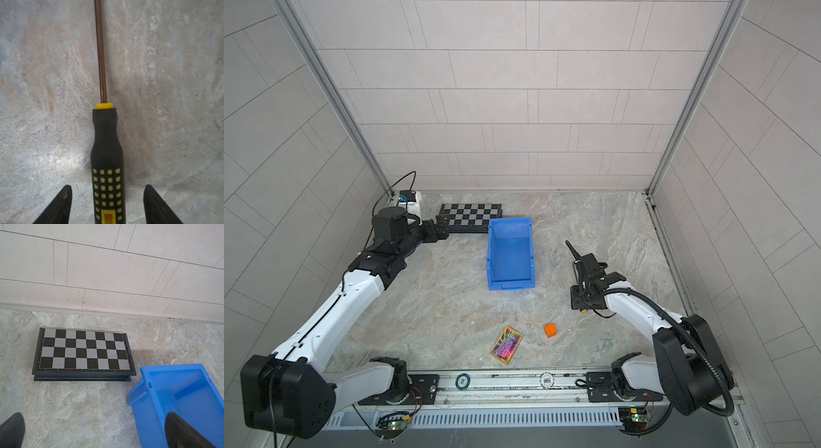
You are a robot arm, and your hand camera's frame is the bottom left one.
How much lateral travel brings the tool tip in line with the folded black-and-grey chessboard at pixel column 82, row 350?
(A) left 3.7 cm
(B) right 3.7 cm

A

How far ahead along the tool axis is the folded black-and-grey chessboard at pixel column 82, row 350 from the TCP?
(A) 24.9 cm
(B) 46.7 cm

A

